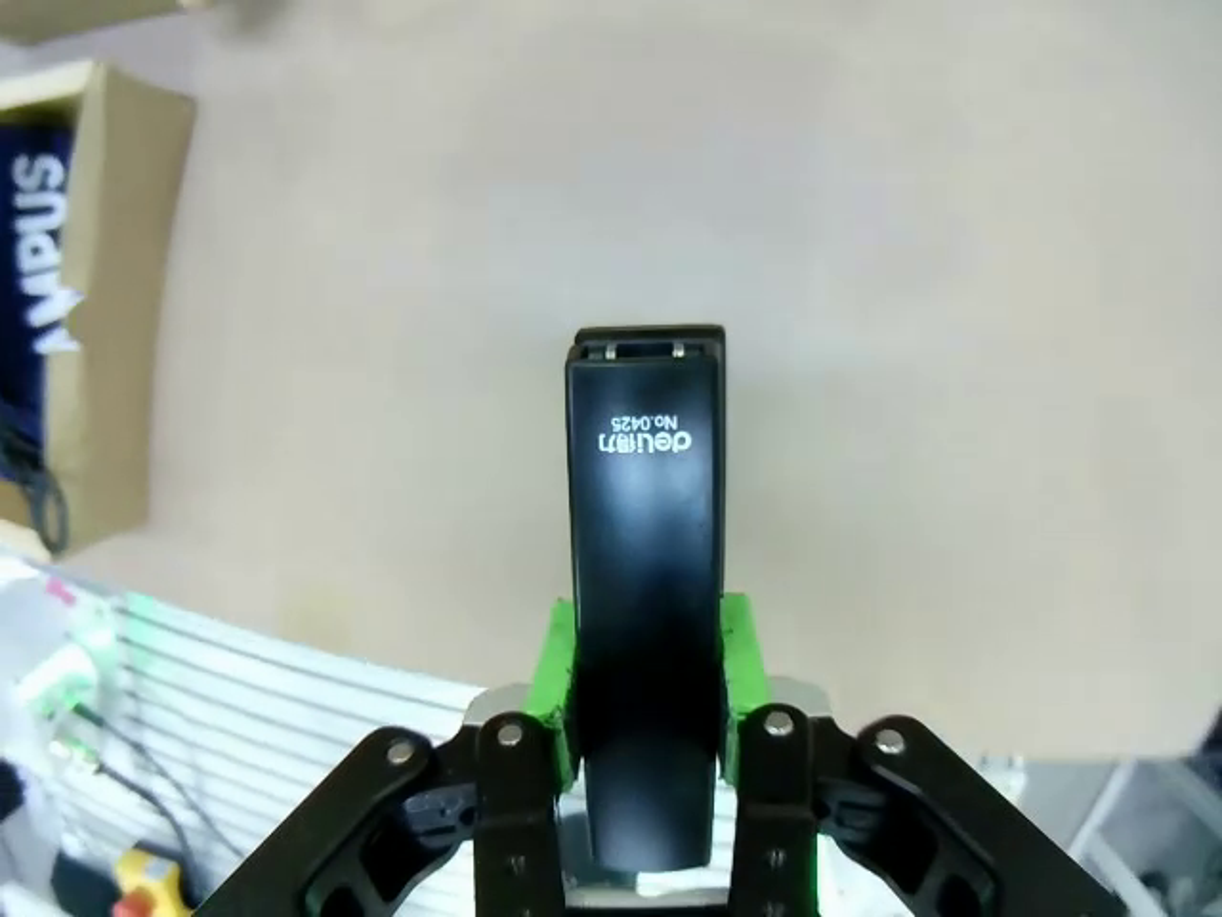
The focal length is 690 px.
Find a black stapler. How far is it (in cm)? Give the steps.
Location: (648, 505)
Opposite edges: (574, 599), (721, 598)
Apparent size = sqrt((721 - 574)^2 + (599 - 598)^2) = 147 px
Physical size ≈ 2.7 cm
Depth = focal length * physical size / apparent size = 690 * 2.7 / 147 = 12.7 cm
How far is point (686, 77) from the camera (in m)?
0.29
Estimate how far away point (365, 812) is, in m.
0.09
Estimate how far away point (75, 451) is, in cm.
26.2
